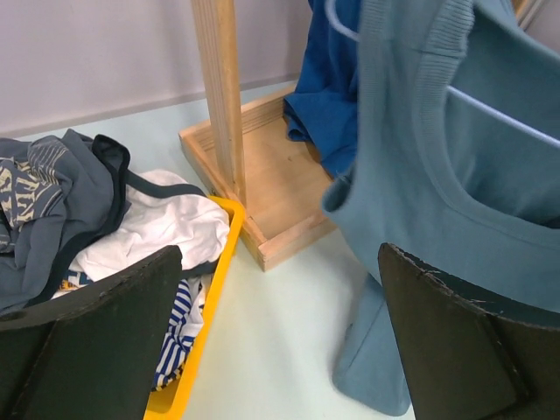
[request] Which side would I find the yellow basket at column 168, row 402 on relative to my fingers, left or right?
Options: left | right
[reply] left
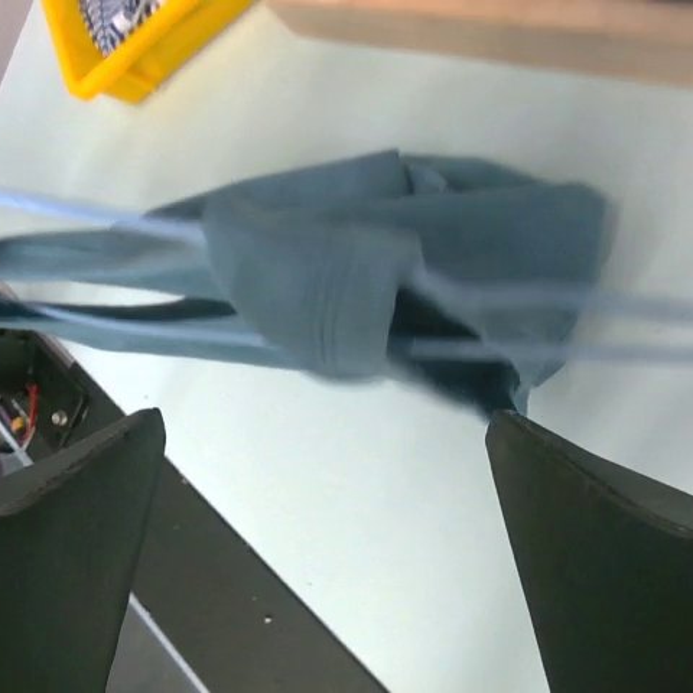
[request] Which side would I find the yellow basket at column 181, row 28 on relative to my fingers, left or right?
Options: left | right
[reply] left
